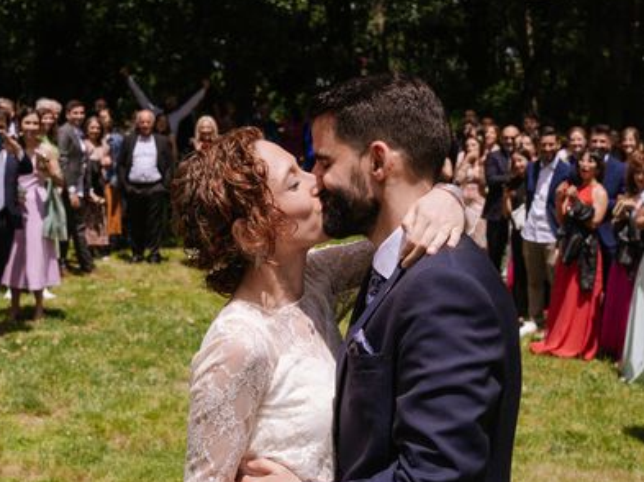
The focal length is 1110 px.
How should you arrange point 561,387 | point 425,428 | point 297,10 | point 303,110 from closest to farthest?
point 425,428
point 561,387
point 297,10
point 303,110

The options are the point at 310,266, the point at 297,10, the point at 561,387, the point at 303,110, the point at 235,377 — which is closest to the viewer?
the point at 235,377

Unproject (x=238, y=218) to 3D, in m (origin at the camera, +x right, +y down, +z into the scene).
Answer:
(-0.21, -0.06, 2.88)

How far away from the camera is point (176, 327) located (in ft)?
38.6

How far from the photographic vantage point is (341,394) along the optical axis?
256 centimetres

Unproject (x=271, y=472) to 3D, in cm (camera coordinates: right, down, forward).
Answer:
(-12, 56, 268)

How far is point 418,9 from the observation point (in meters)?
23.2

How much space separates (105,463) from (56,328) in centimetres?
433

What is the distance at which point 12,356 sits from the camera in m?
10.2

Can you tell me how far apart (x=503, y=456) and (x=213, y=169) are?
1.05 metres

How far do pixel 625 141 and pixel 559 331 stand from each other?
240 cm

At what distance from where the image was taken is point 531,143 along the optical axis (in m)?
14.1

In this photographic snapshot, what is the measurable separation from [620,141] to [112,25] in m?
11.8

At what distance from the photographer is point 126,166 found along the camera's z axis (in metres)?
16.1

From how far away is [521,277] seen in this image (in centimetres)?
1319

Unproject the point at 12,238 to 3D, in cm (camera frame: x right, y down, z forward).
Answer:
(-305, -2, 1106)

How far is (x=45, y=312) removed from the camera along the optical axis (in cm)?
1238

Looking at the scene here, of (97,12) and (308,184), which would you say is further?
(97,12)

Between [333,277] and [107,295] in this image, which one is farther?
[107,295]

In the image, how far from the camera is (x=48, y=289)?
13632mm

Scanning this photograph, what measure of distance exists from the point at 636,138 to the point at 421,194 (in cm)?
1027

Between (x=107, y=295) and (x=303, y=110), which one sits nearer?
(x=107, y=295)

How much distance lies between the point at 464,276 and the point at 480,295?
6 centimetres
